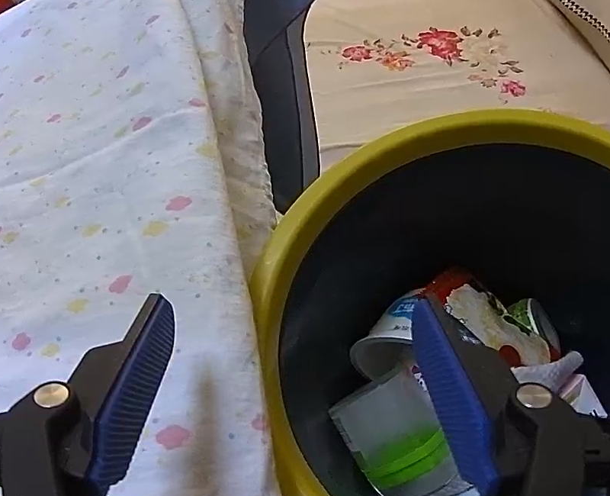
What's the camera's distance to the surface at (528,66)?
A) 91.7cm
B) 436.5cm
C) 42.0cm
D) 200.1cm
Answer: A) 91.7cm
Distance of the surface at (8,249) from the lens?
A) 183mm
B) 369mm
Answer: A) 183mm
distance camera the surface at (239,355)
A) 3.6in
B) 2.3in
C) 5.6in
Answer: C) 5.6in
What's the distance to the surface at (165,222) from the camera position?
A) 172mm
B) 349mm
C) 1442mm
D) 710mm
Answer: A) 172mm
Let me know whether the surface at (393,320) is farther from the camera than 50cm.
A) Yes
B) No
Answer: B) No
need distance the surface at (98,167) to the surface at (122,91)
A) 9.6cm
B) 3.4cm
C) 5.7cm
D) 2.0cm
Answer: C) 5.7cm
